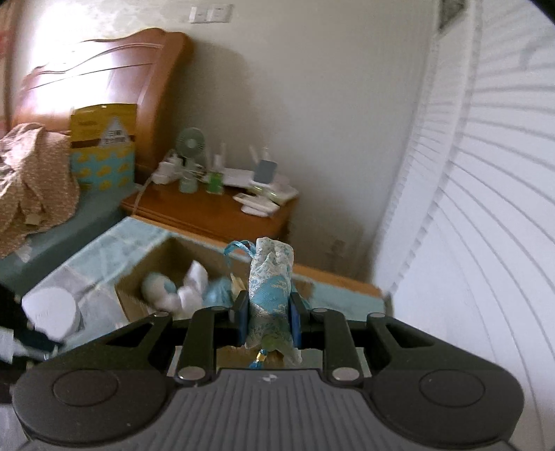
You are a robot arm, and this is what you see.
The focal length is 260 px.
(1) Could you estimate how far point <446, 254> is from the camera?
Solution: 0.302 m
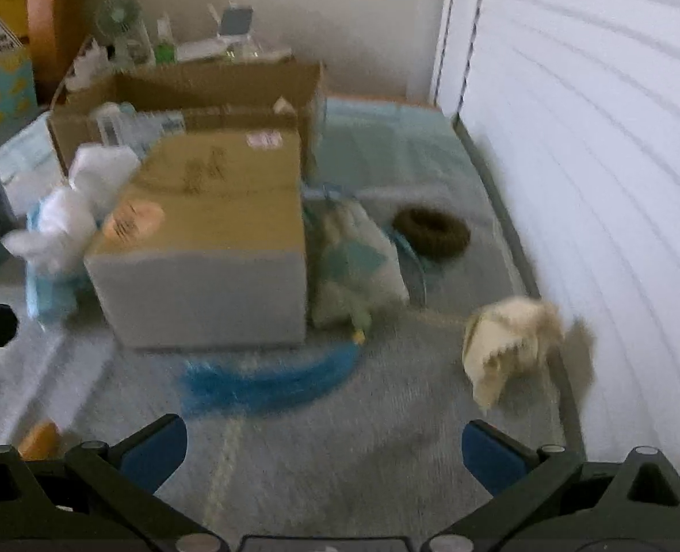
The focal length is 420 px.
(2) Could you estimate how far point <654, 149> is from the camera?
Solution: 0.150 m
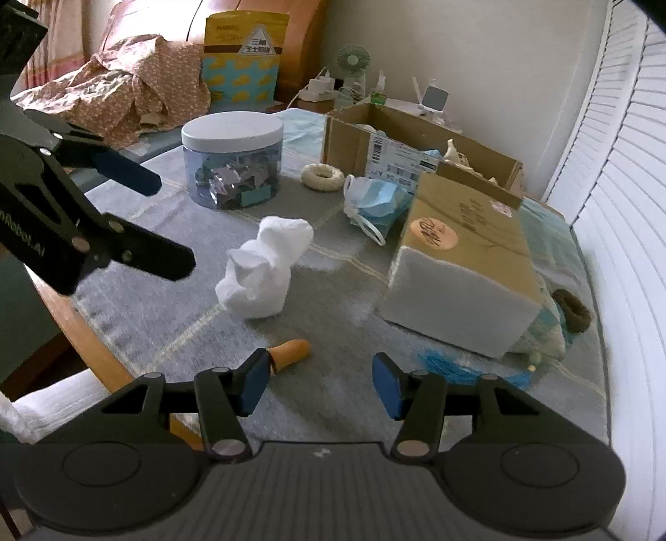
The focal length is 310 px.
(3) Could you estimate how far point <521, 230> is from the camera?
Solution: 0.216 m
